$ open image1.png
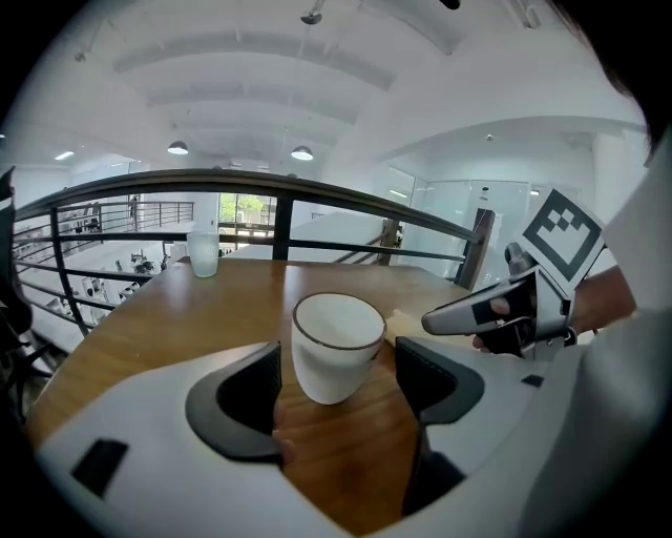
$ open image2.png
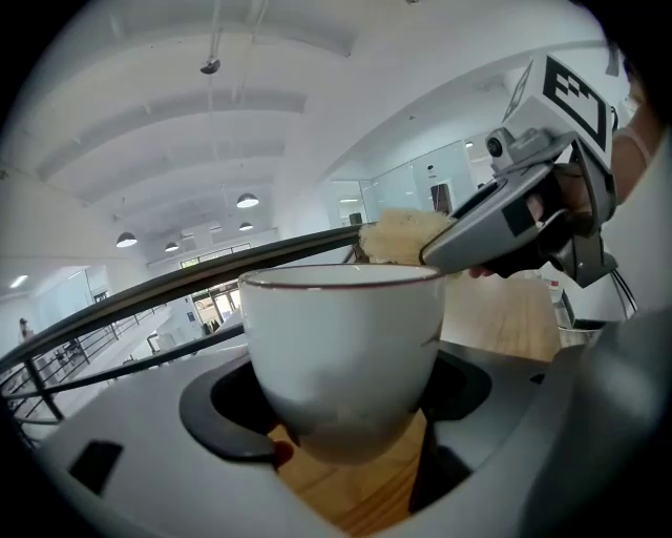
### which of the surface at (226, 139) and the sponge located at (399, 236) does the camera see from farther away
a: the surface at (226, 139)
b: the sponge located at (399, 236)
a

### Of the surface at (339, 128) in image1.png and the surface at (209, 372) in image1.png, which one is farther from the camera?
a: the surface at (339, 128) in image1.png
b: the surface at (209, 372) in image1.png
a

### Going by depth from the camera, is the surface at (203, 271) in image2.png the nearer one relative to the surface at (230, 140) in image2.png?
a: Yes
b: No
a

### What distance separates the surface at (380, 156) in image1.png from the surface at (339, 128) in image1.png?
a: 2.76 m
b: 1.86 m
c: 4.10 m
b

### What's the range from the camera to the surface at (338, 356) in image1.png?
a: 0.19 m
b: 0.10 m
b

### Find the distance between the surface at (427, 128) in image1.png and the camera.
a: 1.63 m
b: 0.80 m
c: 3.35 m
a

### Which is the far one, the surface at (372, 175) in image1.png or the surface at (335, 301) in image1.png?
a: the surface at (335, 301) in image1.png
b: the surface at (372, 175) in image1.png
b

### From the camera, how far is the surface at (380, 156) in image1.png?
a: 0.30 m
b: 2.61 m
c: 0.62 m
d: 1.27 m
b

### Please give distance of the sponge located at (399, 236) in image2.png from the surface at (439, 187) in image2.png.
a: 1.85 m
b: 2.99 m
a

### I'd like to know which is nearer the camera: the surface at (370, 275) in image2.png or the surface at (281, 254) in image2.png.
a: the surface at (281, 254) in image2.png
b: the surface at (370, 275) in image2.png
b

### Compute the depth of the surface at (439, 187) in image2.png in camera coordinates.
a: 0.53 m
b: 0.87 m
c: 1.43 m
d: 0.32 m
c

